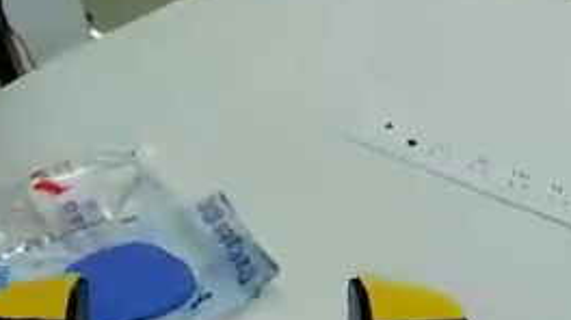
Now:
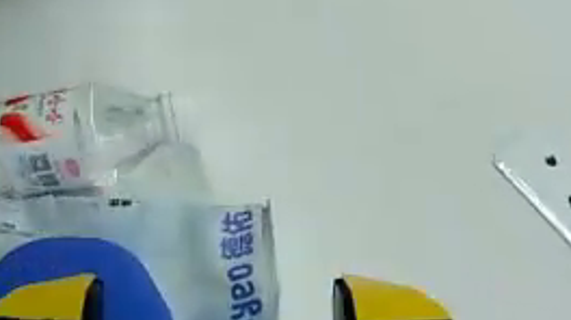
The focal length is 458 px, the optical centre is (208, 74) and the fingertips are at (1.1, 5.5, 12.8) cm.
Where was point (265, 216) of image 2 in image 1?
[223, 196]
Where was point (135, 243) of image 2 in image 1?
[149, 237]
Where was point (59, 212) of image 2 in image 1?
[89, 239]
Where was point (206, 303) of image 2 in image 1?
[208, 251]
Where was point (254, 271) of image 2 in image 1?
[228, 224]
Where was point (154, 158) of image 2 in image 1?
[138, 190]
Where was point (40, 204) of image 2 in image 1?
[73, 238]
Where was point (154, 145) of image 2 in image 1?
[136, 182]
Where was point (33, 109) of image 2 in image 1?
[54, 174]
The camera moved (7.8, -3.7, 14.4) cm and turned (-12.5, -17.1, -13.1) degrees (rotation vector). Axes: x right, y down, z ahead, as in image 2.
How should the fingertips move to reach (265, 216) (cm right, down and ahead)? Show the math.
Match in image 1: (223, 196)
Lens distortion: small
Without the rotation = (223, 196) rotated by (12.5, 17.1, 13.1) degrees = (344, 113)
Parallax in y = 113 − 216 = -103 px
Pixels from centre = 113 − 74 = 39 px
Depth = (focal length × move down − pixels from centre × move ahead) ÷ parallax = (458 × (-3.7) − 39 × 14.4) ÷ (-103) = (-1694.6 − 561.6) ÷ (-103) = -2256.2 ÷ (-103) = 21.9 cm
Right of the camera ≈ 2.8 cm
Down from the camera ≈ 7.0 cm
Offset = (right, down, depth) − fingertips = (2.8, 7.0, 21.9) − (1.1, 5.5, 12.8) = (1.7, 1.5, 9.1) cm
Would the fingertips close on that exact spot? no
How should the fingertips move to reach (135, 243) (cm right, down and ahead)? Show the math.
Match in image 1: (149, 237)
Lens distortion: small
Without the rotation = (149, 237) rotated by (12.5, 17.1, 13.1) degrees = (263, 130)
Parallax in x = 263 − 135 = 128 px
Pixels from centre = 263 − 208 = 55 px
Depth = (focal length × move right − pixels from centre × move ahead) ÷ parallax = (458 × 7.8 − 55 × 14.4) ÷ 128 = (3572.4 − 792) ÷ 128 = 2780.4 ÷ 128 = 21.7 cm
Right of the camera ≈ -3.7 cm
Down from the camera ≈ 8.5 cm
Offset = (right, down, depth) − fingertips = (-3.7, 8.5, 21.7) − (1.1, 5.5, 12.8) = (-4.8, 3.0, 8.9) cm
Would the fingertips close on that exact spot? no
